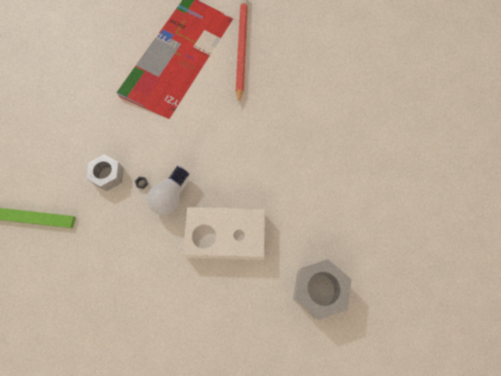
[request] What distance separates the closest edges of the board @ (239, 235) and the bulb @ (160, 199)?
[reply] ~0.9 cm.
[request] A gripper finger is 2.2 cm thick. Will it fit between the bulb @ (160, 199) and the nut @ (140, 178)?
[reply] Nope.
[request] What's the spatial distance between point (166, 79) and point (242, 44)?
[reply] ~8.3 cm.
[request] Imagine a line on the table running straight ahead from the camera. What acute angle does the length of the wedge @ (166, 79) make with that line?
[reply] ~27°.
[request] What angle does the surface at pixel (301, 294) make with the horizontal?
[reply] ~1°.
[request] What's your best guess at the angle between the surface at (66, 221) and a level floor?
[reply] ~1°.
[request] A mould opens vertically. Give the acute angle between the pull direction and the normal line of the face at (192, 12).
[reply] ~8°.
